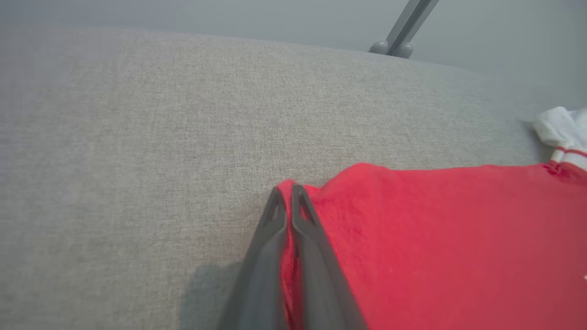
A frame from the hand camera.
**So is point (474,37) further from the camera than 50 inches, would you say? Write 1 for yes and 0 for no.**
0

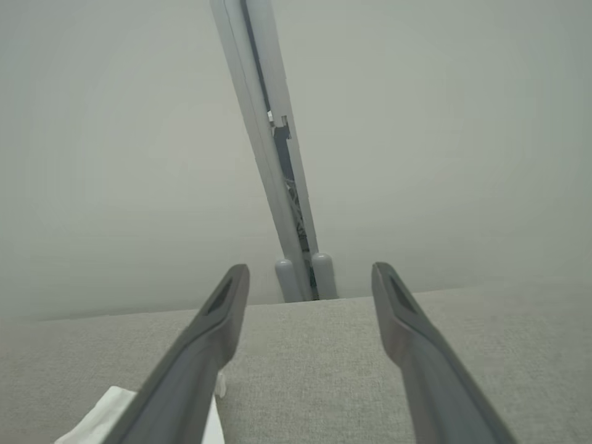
**So is the grey metal post at (276,184) further from the camera than 40 inches, would you say? Write 1 for yes and 0 for no.**
0

